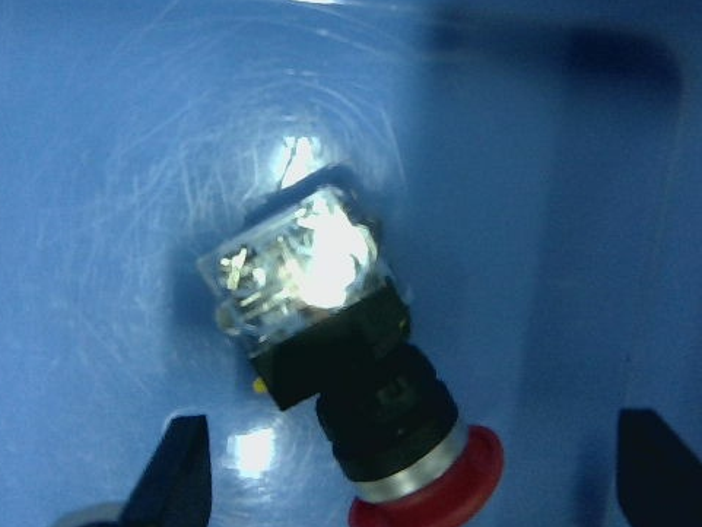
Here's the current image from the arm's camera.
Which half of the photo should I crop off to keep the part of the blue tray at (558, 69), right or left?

Left.

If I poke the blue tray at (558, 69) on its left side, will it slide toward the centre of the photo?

No.

